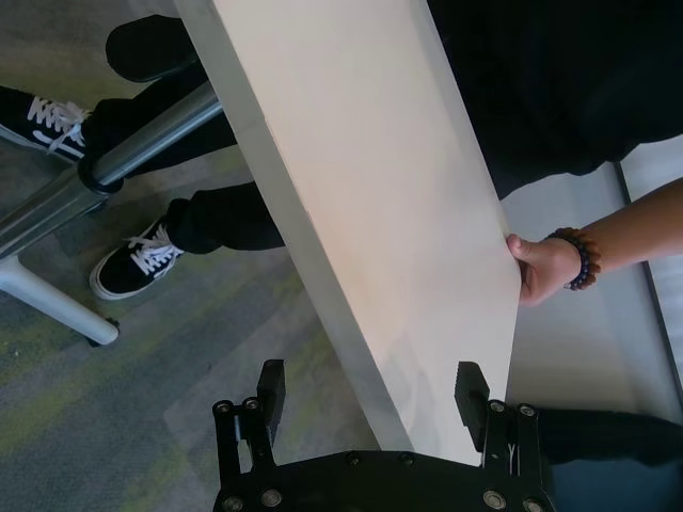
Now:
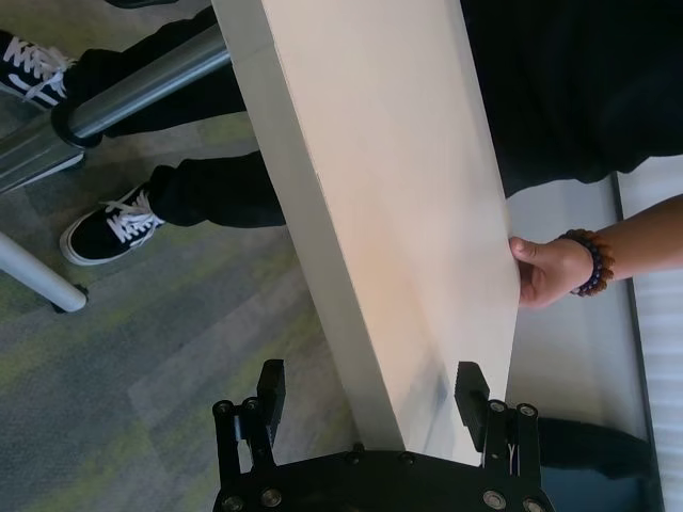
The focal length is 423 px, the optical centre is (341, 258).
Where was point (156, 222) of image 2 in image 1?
[176, 252]
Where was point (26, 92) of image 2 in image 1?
[49, 145]
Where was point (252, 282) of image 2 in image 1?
[272, 301]
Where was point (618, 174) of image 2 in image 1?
[620, 160]
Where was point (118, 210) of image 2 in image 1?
[140, 245]
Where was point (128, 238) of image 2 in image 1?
[151, 270]
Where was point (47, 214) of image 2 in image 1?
[76, 255]
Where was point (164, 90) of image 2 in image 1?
[175, 136]
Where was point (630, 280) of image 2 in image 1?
[645, 263]
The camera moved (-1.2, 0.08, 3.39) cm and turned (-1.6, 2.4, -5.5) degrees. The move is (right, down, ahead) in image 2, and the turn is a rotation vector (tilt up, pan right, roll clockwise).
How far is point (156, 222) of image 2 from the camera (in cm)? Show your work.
Match in image 1: (176, 252)
Lens distortion: small
With the camera's turn undone = (176, 252) rotated by (1.6, -2.4, 5.5) degrees = (157, 223)
Parallax in x = 157 − 156 = 1 px, too small to triangulate
Estimated depth ≈ 89.9 cm
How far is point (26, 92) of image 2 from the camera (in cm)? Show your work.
Match in image 1: (49, 145)
Lens distortion: small
With the camera's turn undone = (49, 145) rotated by (1.6, -2.4, 5.5) degrees = (33, 99)
Parallax in x = 33 − 26 = 7 px, too small to triangulate
Estimated depth ≈ 75.1 cm
